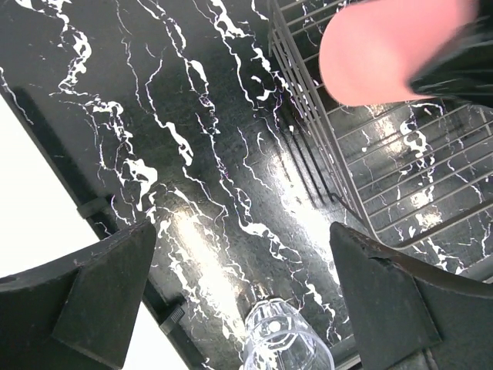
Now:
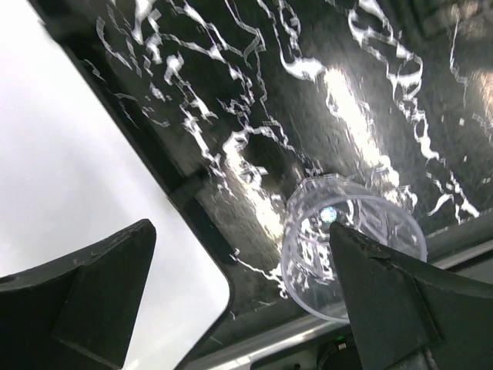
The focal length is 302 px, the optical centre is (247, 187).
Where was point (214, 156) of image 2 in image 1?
[191, 288]
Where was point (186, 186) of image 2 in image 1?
[172, 315]
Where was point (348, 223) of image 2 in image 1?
[289, 332]
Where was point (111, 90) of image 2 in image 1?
hidden
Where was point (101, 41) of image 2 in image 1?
[112, 209]
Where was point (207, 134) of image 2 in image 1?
[187, 272]
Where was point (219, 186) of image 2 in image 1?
[194, 309]
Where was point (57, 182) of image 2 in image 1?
hidden
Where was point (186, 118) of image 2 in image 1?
[172, 262]
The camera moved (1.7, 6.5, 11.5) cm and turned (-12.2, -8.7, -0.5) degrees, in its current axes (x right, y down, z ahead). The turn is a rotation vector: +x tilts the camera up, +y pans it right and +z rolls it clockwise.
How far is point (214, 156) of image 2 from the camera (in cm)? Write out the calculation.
Same point in image 1: (191, 288)
Lens distortion: small
With the camera's turn undone = (191, 288) rotated by (12.2, 8.7, 0.5) degrees = (239, 219)
Shift in y = 219 − 156 = 63 px
Pixels from centre = 219 − 187 = 32 px
Depth = (focal length × move down − pixels from centre × move ahead) ÷ shift = (302 × 6.5 − 32 × 11.5) ÷ 63 = (1963 − 368) ÷ 63 = 1595 ÷ 63 = 25.3 cm
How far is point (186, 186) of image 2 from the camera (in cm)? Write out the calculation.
Same point in image 1: (172, 315)
Lens distortion: small
With the camera's turn undone = (172, 315) rotated by (12.2, 8.7, 0.5) degrees = (222, 242)
Shift in y = 242 − 186 = 56 px
Pixels from centre = 242 − 187 = 55 px
Depth = (focal length × move down − pixels from centre × move ahead) ÷ shift = (302 × 6.5 − 55 × 11.5) ÷ 56 = (1963 − 632.5) ÷ 56 = 1330.5 ÷ 56 = 23.8 cm
